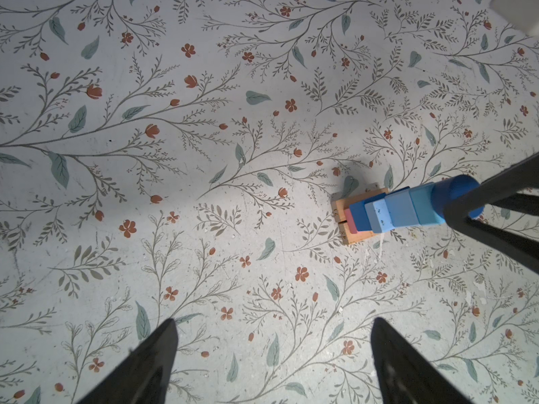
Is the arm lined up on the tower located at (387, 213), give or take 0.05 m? No
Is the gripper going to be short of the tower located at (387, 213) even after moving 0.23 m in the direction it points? No
